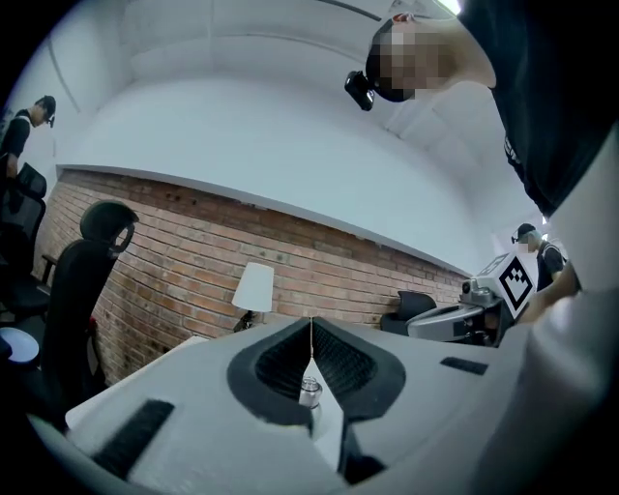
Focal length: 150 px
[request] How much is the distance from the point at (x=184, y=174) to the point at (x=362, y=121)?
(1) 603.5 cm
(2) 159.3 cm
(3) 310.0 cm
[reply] 2
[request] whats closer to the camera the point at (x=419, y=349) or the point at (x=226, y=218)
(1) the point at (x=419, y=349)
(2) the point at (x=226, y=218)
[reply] 1
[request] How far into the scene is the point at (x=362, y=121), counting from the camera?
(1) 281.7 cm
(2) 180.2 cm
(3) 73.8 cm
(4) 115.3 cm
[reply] 4
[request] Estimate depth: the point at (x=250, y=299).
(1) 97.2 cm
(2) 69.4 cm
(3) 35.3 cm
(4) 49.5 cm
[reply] 4
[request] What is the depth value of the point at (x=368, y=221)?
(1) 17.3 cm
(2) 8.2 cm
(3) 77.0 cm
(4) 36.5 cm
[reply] 3
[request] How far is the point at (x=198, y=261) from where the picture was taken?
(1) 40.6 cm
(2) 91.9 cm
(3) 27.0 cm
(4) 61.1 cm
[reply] 4
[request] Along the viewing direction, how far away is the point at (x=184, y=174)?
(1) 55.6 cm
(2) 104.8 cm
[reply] 1
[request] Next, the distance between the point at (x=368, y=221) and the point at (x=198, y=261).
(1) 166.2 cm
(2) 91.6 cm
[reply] 2
